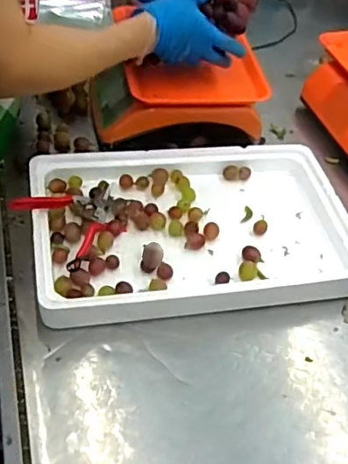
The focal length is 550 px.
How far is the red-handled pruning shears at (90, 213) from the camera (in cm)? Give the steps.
Edge pixels: (11, 199), (79, 267)
Physical size across the line of sight ≈ 13.7 cm
Size in pixels = √((79 - 11)² + (267 - 199)²) = 96 px
Depth = focal length × physical size / size in pixels = 550 × 13.7 / 96 = 78.5 cm
